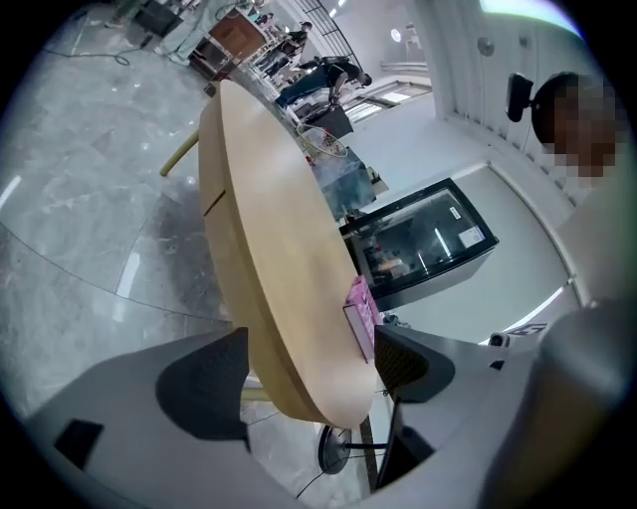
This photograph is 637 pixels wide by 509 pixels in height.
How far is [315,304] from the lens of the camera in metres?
0.219

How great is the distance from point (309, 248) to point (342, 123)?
2755mm

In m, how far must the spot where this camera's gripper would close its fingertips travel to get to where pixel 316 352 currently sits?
0.096

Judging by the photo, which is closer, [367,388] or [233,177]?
[233,177]

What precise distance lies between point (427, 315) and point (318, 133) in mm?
2436

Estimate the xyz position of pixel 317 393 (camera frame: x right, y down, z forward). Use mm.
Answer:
(1, 162, 137)

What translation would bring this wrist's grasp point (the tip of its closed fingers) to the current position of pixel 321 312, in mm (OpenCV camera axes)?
(1, 39, 118)

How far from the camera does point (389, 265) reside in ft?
2.221

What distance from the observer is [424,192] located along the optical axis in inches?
23.18

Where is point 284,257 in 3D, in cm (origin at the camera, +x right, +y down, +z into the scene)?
(-4.3, 0.5, 19.7)

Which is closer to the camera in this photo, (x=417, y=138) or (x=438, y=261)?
(x=438, y=261)

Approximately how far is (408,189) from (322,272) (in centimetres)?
179.2

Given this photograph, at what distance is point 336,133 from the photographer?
2097mm

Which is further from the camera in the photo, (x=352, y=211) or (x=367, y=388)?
(x=352, y=211)

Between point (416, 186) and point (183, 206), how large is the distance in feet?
6.780

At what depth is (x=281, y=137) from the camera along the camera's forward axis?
17.41 inches

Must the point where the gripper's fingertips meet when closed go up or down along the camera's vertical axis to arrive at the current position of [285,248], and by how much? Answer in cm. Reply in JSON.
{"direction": "up", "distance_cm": 6.2}

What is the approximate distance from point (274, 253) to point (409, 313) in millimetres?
1482

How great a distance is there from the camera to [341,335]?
0.256m

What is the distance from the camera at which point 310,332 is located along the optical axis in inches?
7.08

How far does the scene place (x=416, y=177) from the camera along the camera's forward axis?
1482 millimetres

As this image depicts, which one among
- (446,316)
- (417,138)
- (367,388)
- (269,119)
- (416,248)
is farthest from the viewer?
(417,138)

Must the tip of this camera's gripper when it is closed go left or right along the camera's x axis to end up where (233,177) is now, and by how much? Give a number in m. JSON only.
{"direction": "left", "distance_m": 0.111}

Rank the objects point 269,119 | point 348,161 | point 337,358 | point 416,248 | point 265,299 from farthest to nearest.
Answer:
point 348,161
point 416,248
point 269,119
point 337,358
point 265,299

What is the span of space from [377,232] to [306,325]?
645 millimetres

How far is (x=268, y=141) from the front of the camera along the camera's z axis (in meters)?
0.314

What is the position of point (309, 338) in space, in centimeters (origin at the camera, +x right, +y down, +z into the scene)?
(-0.9, 10.5, 17.3)
